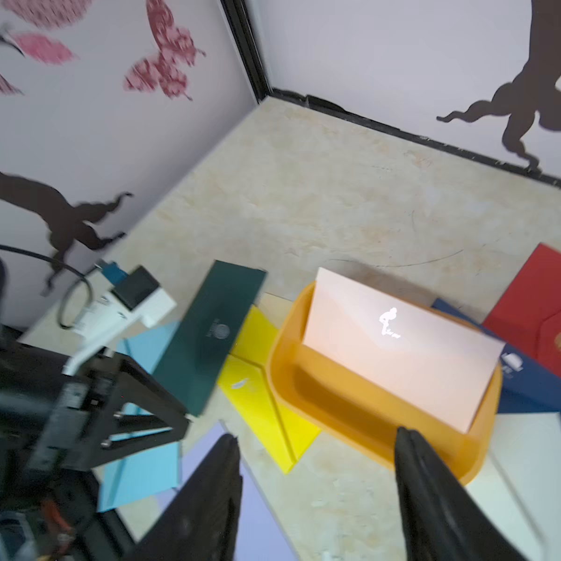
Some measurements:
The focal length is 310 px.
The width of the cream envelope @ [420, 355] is one hundred nine millimetres.
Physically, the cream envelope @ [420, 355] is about two hundred eighteen millimetres in length.
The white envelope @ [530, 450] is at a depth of three hundred forty-one millimetres.
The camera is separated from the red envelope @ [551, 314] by four hundred four millimetres.
